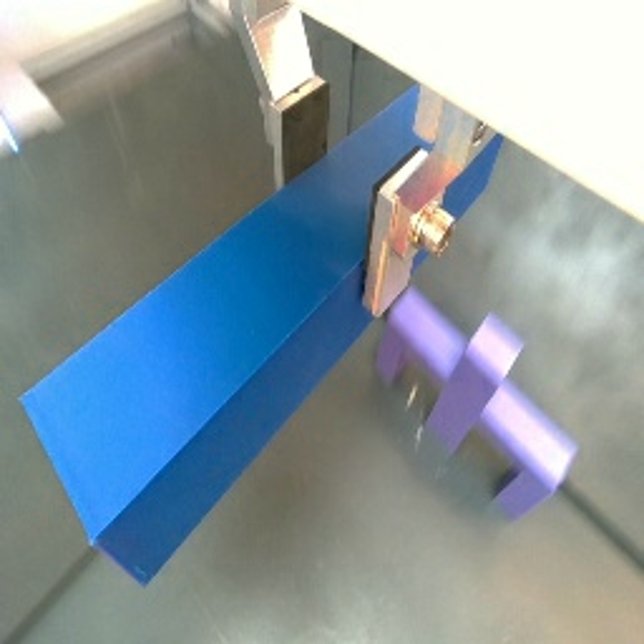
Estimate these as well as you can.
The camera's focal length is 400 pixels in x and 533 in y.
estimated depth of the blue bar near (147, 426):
10.8 cm
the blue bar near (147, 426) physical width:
6.1 cm
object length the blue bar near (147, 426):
18.7 cm
